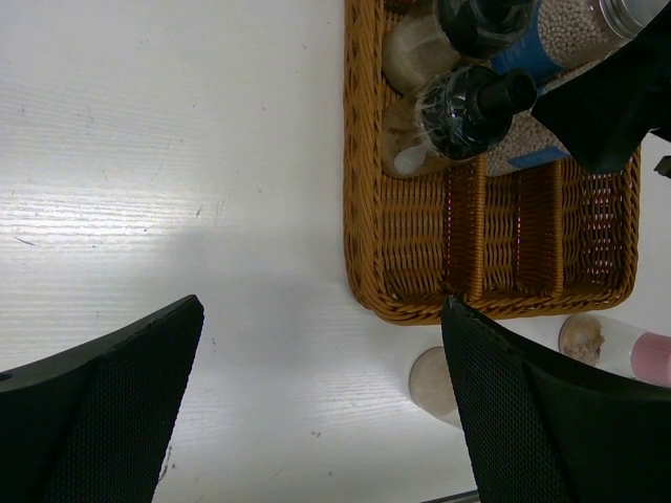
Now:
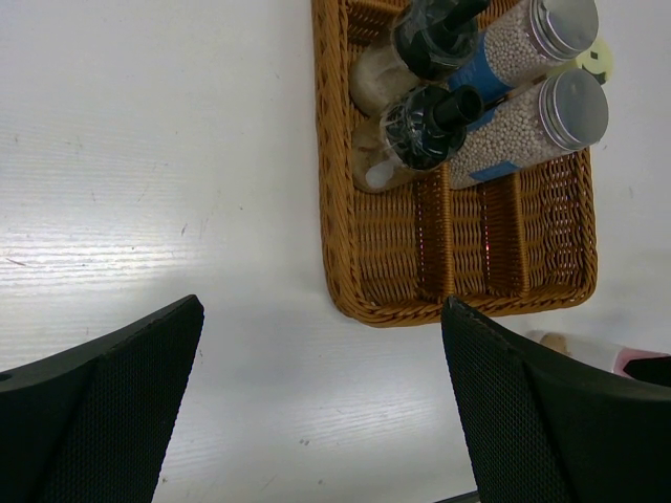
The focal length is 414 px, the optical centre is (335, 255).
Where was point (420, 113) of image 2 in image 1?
[462, 97]
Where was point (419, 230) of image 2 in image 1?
[448, 219]
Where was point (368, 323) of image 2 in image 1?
[389, 320]
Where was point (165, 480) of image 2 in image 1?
[174, 466]
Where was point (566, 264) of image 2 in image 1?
[602, 262]
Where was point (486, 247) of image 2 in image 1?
[518, 241]
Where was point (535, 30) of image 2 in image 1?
[602, 5]
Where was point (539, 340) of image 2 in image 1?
[565, 338]
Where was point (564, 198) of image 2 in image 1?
[607, 191]
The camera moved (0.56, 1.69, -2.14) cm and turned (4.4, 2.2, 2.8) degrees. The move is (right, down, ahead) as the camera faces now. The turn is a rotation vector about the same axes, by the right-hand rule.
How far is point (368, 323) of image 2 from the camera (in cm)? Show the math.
Same point in image 1: (389, 320)
Lens distortion: small
Without the rotation = (389, 320) rotated by (-4.4, -2.2, -2.8) degrees = (378, 350)
Shift in y = 350 - 323 = 27 px
Pixels from centre = 350 - 255 = 95 px
Depth = (focal length * move down - pixels from centre * move ahead) / shift = (414 * 1.69 - 95 * (-2.14)) / 27 = (699.66 - (-203.3)) / 27 = 902.96 / 27 = 33.4 cm
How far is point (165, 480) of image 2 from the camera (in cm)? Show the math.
Same point in image 1: (174, 466)
Lens distortion: small
Without the rotation = (174, 466) rotated by (-4.4, -2.2, -2.8) degrees = (160, 520)
Shift in y = 520 - 480 = 40 px
Pixels from centre = 520 - 255 = 265 px
Depth = (focal length * move down - pixels from centre * move ahead) / shift = (414 * 1.69 - 265 * (-2.14)) / 40 = (699.66 - (-567.1)) / 40 = 1266.76 / 40 = 31.7 cm
